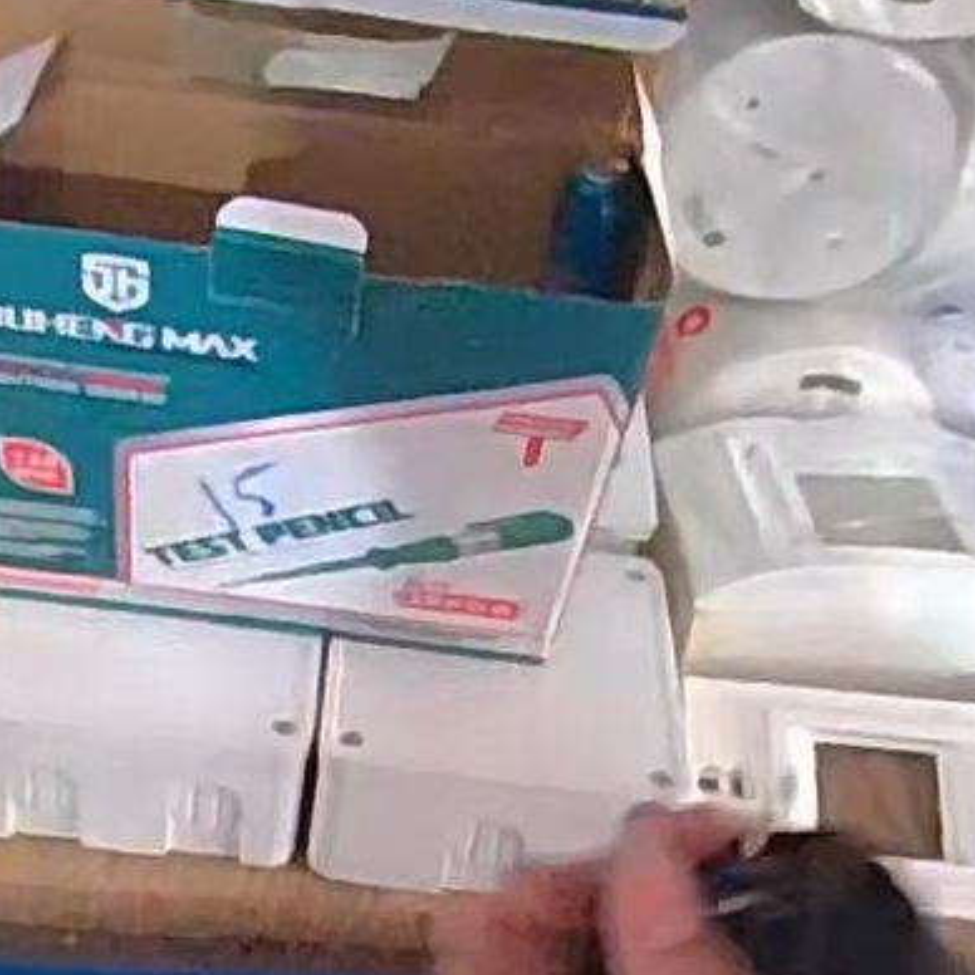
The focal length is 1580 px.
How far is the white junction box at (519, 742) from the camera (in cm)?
47.5
